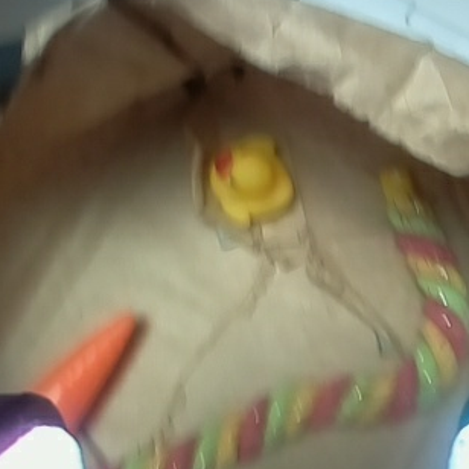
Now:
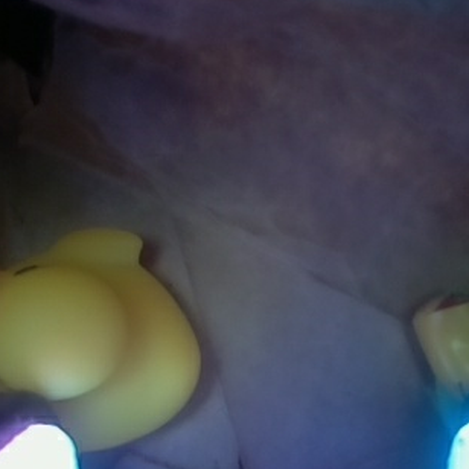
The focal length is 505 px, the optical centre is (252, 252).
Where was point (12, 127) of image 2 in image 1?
[222, 93]
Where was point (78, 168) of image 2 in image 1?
[248, 111]
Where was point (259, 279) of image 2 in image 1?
[319, 161]
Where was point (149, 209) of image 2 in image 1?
[276, 129]
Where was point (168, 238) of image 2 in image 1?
[283, 142]
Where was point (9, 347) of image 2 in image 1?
[229, 173]
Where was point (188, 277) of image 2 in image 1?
[290, 158]
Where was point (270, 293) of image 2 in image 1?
[323, 166]
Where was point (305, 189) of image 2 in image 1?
[341, 124]
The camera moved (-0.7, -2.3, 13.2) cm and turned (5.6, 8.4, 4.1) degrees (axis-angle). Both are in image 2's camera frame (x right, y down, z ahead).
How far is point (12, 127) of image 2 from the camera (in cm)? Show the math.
Match in image 1: (222, 93)
Lens distortion: too large to triangulate
Estimated depth ≈ 8.9 cm
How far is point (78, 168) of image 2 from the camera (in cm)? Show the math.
Match in image 1: (248, 111)
Lens distortion: small
Corrected for the turn = (248, 111) rotated by (-5.6, -8.4, -4.1) degrees = (166, 165)
Shift in x = 166 − 78 = 88 px
Pixels from centre = 166 − 252 = -86 px
Depth = (focal length × move right − pixels from centre × move ahead) / shift = (505 × (-0.7) − (-86) × 13.2) / 88 = (-353.5 − (-1135.2)) / 88 = 781.7 / 88 = 8.9 cm
